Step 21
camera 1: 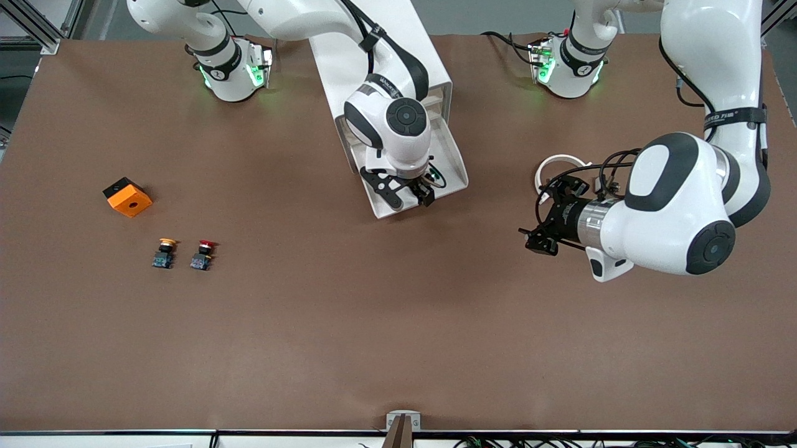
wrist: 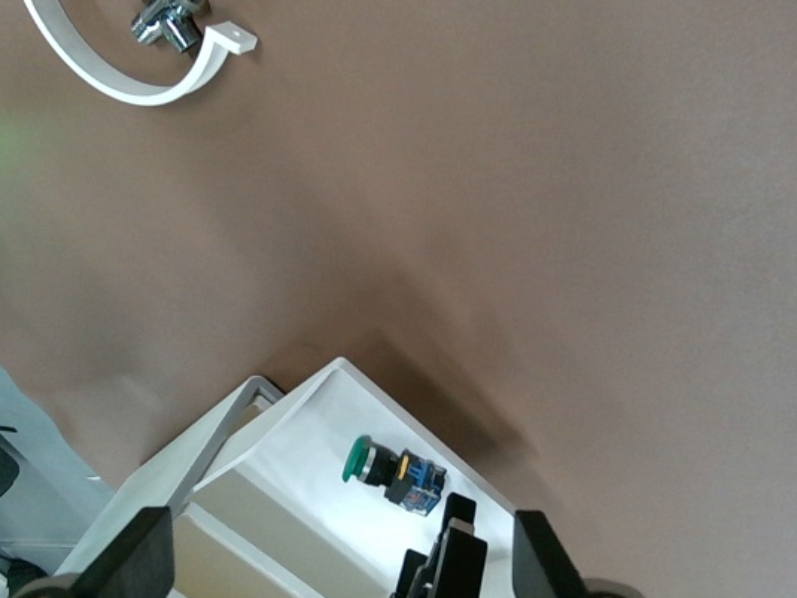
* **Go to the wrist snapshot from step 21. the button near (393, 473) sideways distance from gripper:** Right: 0.022 m
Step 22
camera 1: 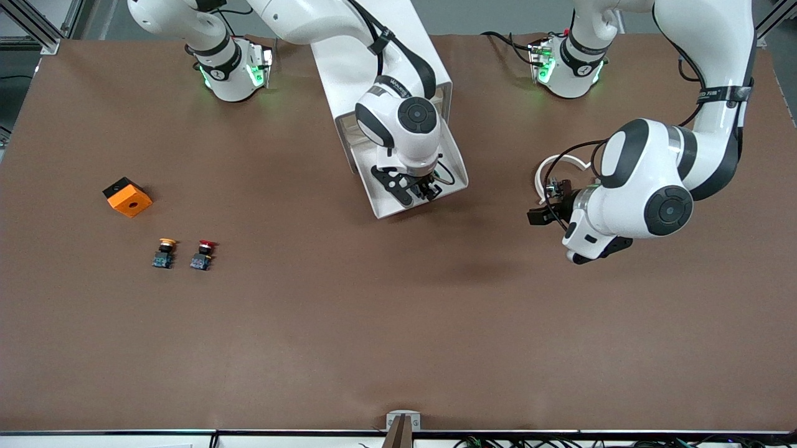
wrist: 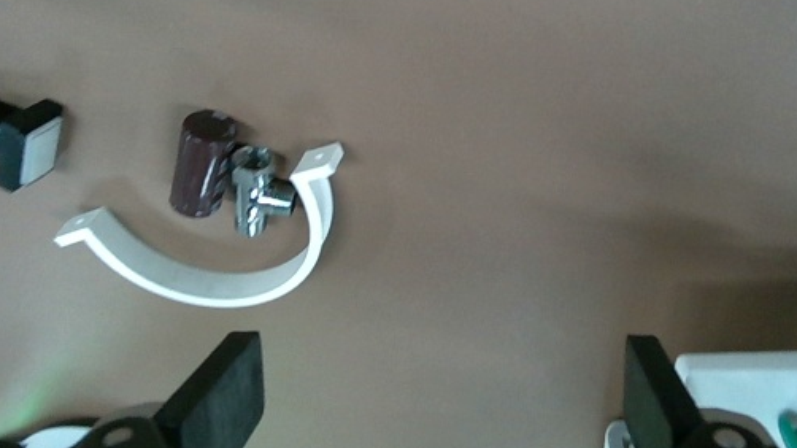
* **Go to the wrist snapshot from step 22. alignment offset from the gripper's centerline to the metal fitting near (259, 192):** Left: 0.123 m, then up: 0.010 m
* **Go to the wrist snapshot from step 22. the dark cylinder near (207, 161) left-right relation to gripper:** Left
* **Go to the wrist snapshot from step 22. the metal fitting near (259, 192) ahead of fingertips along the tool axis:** 0.204 m
